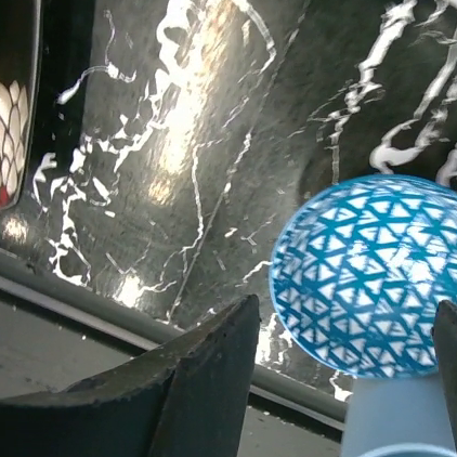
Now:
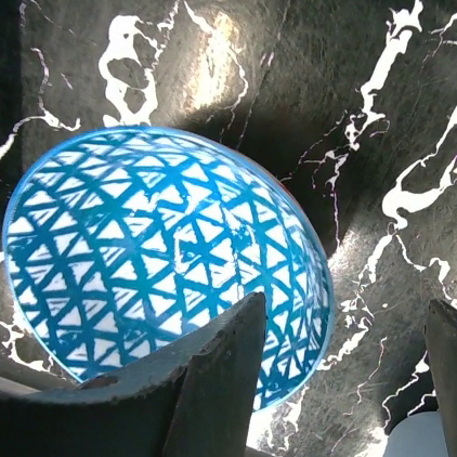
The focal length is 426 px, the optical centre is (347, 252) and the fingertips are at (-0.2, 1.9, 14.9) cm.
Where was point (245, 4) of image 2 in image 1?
out of view
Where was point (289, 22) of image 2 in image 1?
[310, 8]
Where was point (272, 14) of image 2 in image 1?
[297, 0]
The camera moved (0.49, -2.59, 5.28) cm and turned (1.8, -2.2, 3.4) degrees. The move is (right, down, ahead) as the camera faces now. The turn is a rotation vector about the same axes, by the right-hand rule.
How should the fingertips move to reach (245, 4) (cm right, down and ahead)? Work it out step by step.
In image 1: out of view, so can't triangulate
Depth by eye ≈ 16.1 cm
Right of the camera = (x - centre x) * depth / focal length = (245 - 347) * 16.1 / 426 = -3.9 cm
Down from the camera = (y - centre y) * depth / focal length = (4 - 252) * 16.1 / 426 = -9.4 cm
Offset = (right, down, depth) - fingertips = (-3.9, -9.4, 16.1) - (-0.2, 1.9, 14.9) = (-3.7, -11.3, 1.2) cm
Would the fingertips close on that exact spot? no
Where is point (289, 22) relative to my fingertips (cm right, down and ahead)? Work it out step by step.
In image 1: (310, 8)
Lens distortion: small
With the camera's turn undone = (310, 8) rotated by (-1.8, 2.2, -3.4) degrees = (313, 28)
Shift in x = 313 - 289 = 24 px
Pixels from centre = 313 - 347 = -34 px
Depth = (focal length * move right - pixels from centre * move ahead) / shift = (426 * 0.49 - (-34) * 5.28) / 24 = (208.74 - (-179.52)) / 24 = 388.26 / 24 = 16.2 cm
Right of the camera ≈ -2.2 cm
Down from the camera ≈ -8.9 cm
Offset = (right, down, depth) - fingertips = (-2.2, -8.9, 16.2) - (-0.2, 1.9, 14.9) = (-2.0, -10.8, 1.3) cm
Would the fingertips close on that exact spot? no
